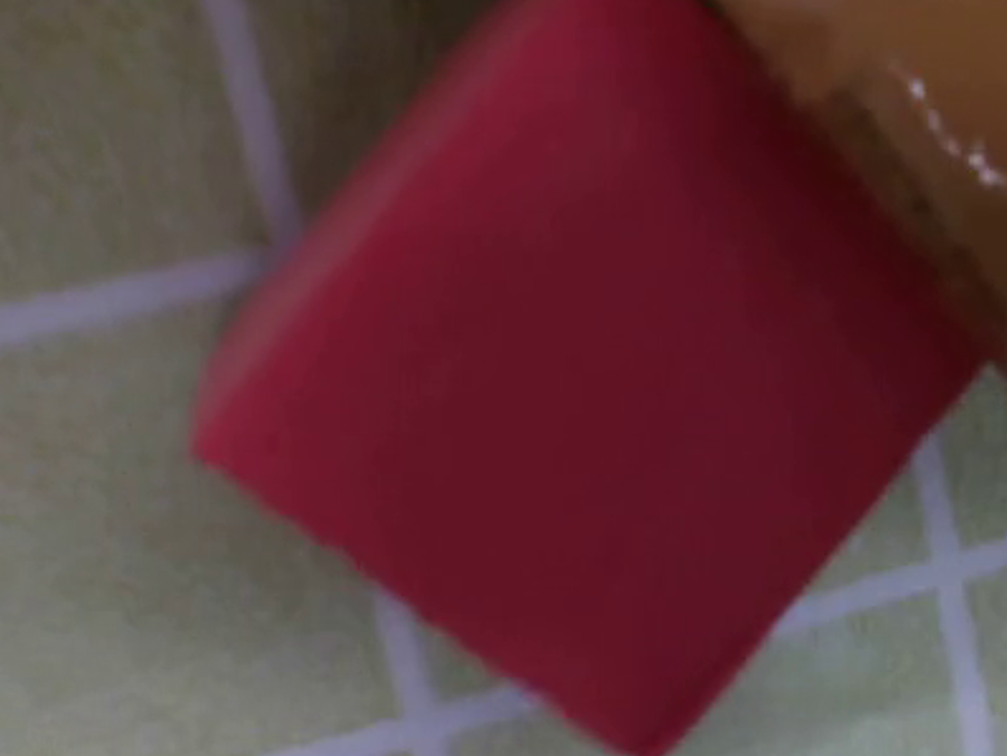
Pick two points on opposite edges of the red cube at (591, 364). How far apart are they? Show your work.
Actual size ≈ 3.6 cm
Endpoints: (401, 600), (796, 113)
Size in pixels = sqrt((796 - 401)^2 + (600 - 113)^2) = 627 px
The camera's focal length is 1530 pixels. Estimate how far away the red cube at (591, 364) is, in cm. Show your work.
Distance = focal length * actual size / size in pixels = 1530 * 3.6 / 627 = 8.8 cm
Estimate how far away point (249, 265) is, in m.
0.117
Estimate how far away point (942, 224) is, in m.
0.085
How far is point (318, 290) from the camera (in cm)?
8.4
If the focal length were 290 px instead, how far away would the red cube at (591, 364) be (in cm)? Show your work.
Distance = focal length * actual size / size in pixels = 290 * 3.6 / 627 = 1.7 cm
